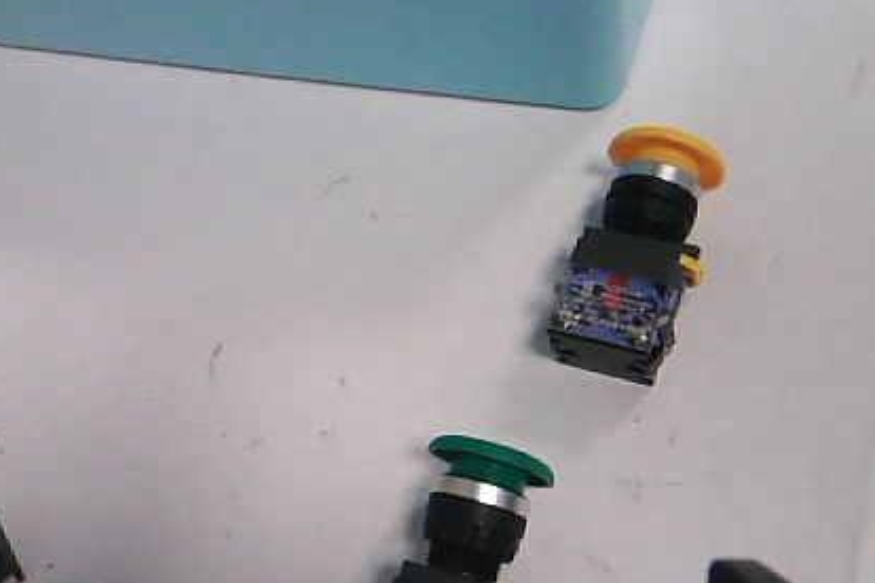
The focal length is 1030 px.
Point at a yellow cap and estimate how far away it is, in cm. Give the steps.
Location: (652, 142)
Edges: (614, 138), (726, 168)
Size in the image = √((726 − 614)² + (168 − 138)²) = 116 px
Actual size ≈ 3.6 cm
Distance from the camera = focal length × actual size / size in the image = 1030 × 3.6 / 116 = 32.0 cm
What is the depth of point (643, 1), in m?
0.368
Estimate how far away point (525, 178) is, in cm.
37.1
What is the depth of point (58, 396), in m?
0.379
